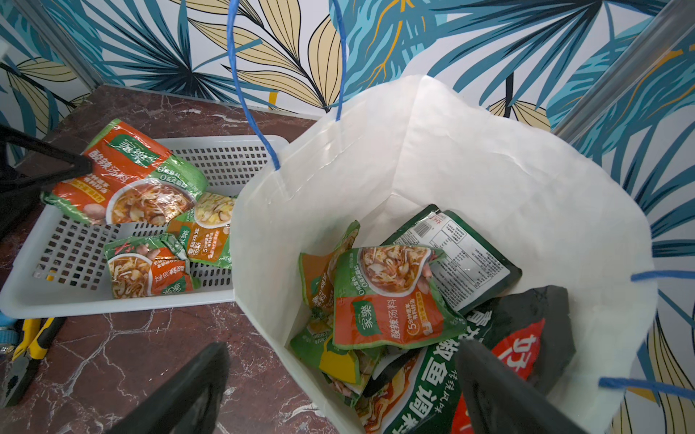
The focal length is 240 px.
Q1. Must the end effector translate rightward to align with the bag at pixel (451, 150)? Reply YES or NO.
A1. YES

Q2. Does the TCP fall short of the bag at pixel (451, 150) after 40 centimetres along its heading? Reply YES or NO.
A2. NO

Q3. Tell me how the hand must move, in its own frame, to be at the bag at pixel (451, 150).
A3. right by 12.7 centimetres; up by 2.2 centimetres; forward by 22.7 centimetres

